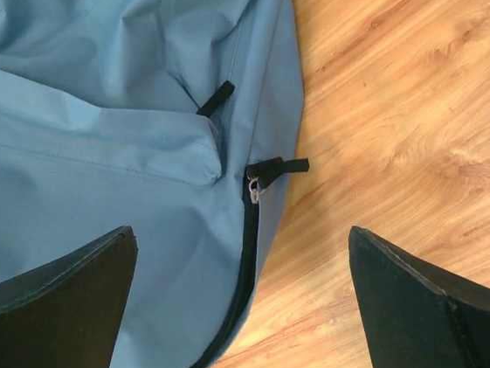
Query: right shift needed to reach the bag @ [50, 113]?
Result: No.
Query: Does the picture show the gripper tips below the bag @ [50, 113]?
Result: Yes.
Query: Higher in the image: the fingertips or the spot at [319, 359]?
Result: The fingertips.
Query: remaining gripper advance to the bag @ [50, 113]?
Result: 4.9 inches.
